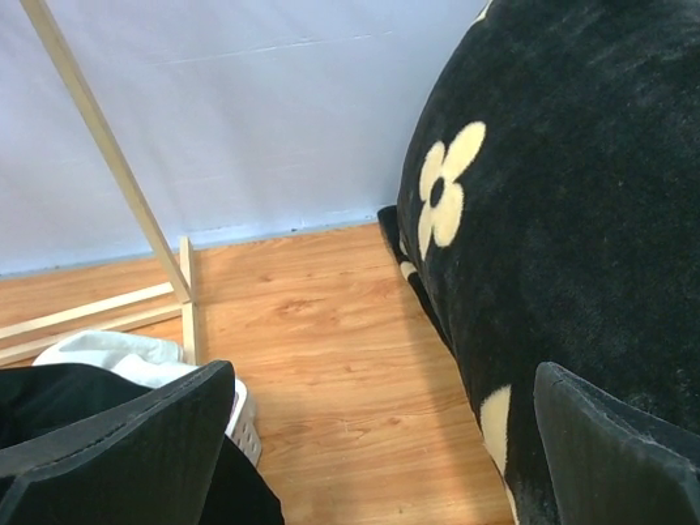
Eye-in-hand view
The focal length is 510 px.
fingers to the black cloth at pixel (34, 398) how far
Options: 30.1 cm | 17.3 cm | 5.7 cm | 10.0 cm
30.1 cm
